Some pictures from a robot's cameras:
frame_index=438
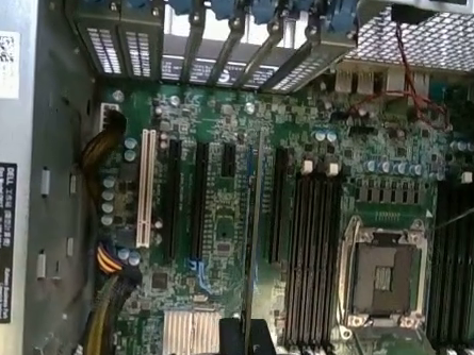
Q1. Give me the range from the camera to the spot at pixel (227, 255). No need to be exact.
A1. 13 in

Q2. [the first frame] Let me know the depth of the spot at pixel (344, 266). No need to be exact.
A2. 14 in

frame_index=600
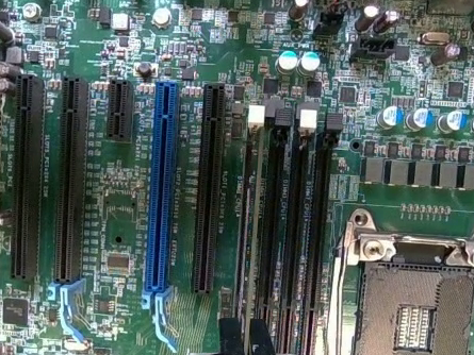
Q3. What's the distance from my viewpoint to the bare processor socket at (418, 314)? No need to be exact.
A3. 7 in

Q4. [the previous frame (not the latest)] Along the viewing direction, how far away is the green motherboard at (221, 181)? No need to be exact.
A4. 13 in

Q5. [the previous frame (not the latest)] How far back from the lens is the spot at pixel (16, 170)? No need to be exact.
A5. 6 in

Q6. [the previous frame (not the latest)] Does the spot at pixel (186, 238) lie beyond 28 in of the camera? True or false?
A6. False

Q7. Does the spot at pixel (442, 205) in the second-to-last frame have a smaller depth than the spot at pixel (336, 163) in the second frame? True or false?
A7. False

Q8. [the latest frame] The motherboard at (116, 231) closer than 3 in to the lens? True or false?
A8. False

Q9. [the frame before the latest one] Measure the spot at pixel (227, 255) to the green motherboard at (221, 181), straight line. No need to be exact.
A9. 2 in

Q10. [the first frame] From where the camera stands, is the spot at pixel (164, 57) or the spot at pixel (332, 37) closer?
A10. The spot at pixel (332, 37)

